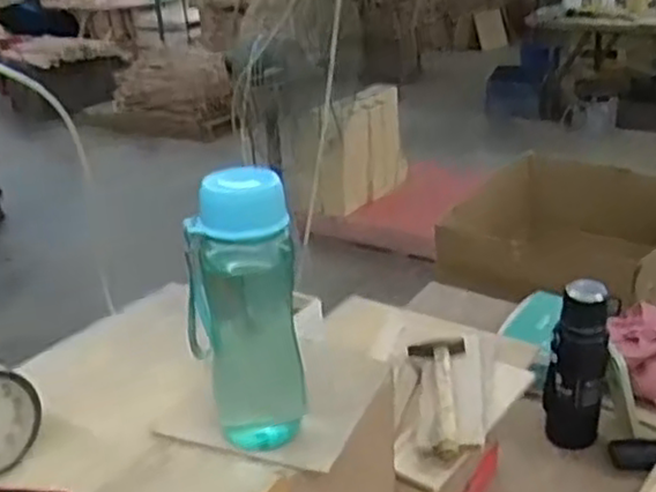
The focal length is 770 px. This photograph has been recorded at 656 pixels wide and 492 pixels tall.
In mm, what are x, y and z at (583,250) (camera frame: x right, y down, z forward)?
(521, 8, 1555)

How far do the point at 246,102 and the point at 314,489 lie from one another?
1.48 meters

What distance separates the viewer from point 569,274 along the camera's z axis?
154.9 centimetres

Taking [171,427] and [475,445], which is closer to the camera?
[171,427]

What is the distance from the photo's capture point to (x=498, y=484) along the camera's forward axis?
1091mm

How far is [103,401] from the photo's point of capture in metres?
0.73

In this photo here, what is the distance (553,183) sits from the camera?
196.6 cm

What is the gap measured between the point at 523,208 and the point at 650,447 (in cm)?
97.3

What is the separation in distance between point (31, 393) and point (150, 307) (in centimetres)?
14.7

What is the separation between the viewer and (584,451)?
3.762ft

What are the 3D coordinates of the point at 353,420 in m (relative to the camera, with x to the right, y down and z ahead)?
(0.024, 0.159, 0.702)

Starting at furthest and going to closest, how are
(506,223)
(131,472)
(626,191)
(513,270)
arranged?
(506,223)
(626,191)
(513,270)
(131,472)

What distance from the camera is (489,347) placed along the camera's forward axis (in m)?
1.04

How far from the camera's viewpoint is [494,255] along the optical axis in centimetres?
162.9

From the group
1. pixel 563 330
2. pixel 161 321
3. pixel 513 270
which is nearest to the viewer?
pixel 161 321

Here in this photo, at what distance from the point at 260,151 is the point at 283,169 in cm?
7.7

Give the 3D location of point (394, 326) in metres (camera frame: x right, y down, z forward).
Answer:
(0.094, 0.113, 1.086)

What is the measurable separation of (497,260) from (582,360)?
533 millimetres

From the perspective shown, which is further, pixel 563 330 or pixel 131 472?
pixel 563 330

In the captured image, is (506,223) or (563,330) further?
(506,223)

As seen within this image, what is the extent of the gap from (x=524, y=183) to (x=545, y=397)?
952 millimetres

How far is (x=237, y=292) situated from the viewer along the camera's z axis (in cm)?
58.4

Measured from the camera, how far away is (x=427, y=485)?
0.84 metres
